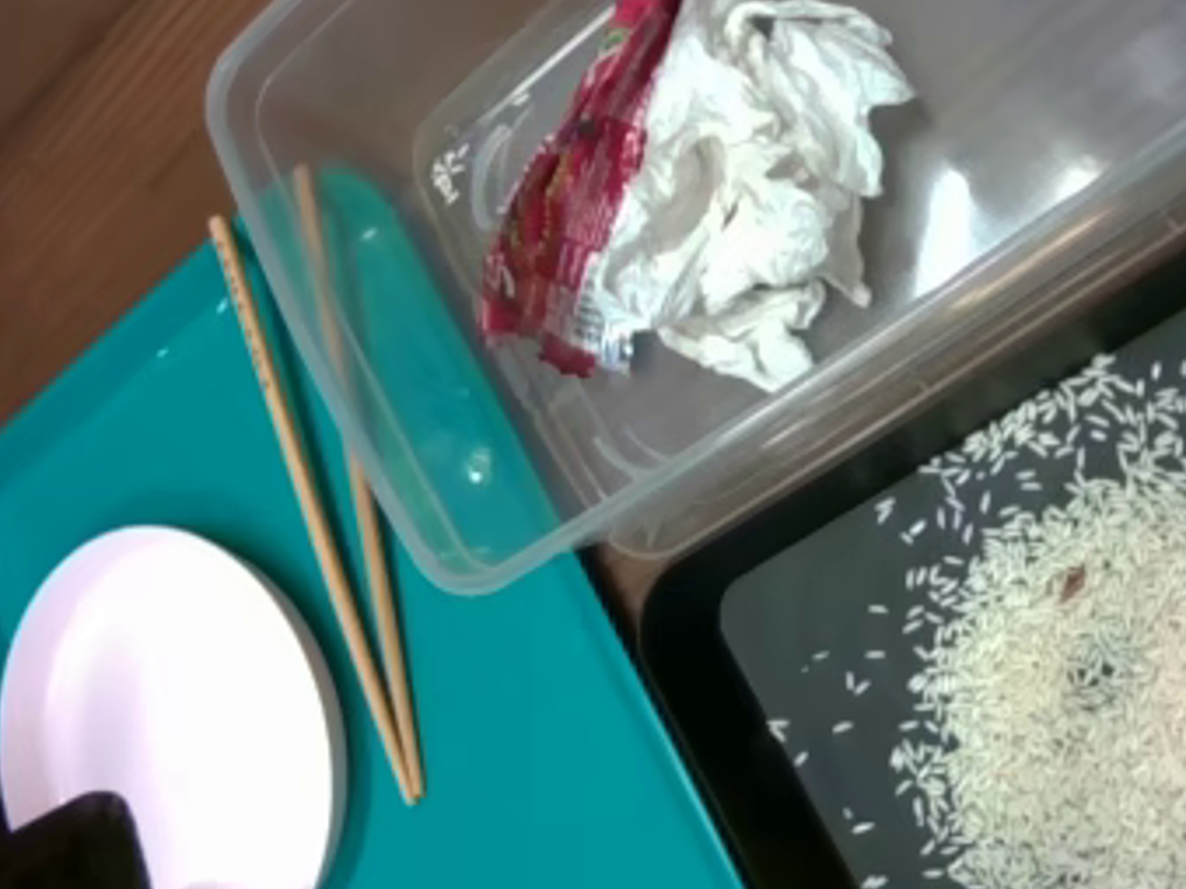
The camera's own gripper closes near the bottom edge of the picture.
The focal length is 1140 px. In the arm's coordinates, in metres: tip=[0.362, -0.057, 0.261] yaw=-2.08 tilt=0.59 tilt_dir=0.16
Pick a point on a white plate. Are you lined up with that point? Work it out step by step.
White plate: pixel (169, 691)
Spot straight below the gripper: (1026, 579)
Error right in the image ~ -0.346 m
Error up in the image ~ -0.063 m
Image right, in the arm's axes = (cos(yaw), sin(yaw)) = (cos(-2.08), sin(-2.08)) = (-0.487, -0.873)
Image up, in the arm's axes = (-sin(yaw), cos(yaw)) = (0.873, -0.487)
Move = error right * image right + error up * image up = -0.346 * (-0.487, -0.873) + (-0.063) * (0.873, -0.487) = (0.114, 0.333) m
Goal = tip + move = (0.362, -0.057) + (0.114, 0.333) = (0.476, 0.276) m
Distance to move = sqrt(0.114**2 + 0.333**2) = 0.352 m
Lined up (within 0.02 m)? 0.352 >= 0.02, so no
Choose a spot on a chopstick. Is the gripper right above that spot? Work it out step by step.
Chopstick: pixel (309, 495)
Spot straight below the gripper: (1026, 579)
Error right in the image ~ -0.264 m
Error up in the image ~ 0.021 m
Image right, in the arm's axes = (cos(yaw), sin(yaw)) = (cos(-2.08), sin(-2.08)) = (-0.487, -0.873)
Image up, in the arm's axes = (-sin(yaw), cos(yaw)) = (0.873, -0.487)
Move = error right * image right + error up * image up = -0.264 * (-0.487, -0.873) + 0.021 * (0.873, -0.487) = (0.147, 0.220) m
Goal = tip + move = (0.362, -0.057) + (0.147, 0.220) = (0.509, 0.163) m
Distance to move = sqrt(0.147**2 + 0.220**2) = 0.265 m
Lined up (within 0.02 m)? 0.265 >= 0.02, so no
